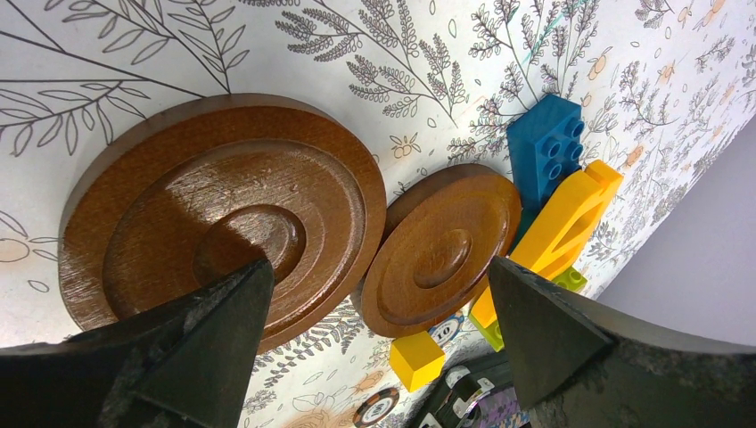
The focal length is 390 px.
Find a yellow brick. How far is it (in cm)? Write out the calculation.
Location: (415, 357)
Endpoints: (396, 372), (436, 344)
Span in the image = √((436 − 396)² + (372 − 344)²) = 49 px
Physical span ≈ 3.2 cm
Depth = focal length × physical span ÷ span in the image = 390 × 3.2 ÷ 49 = 25.5 cm
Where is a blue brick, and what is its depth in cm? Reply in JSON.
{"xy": [544, 133], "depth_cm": 18.3}
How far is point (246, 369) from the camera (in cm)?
12.2
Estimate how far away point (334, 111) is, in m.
0.134
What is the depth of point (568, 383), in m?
0.087
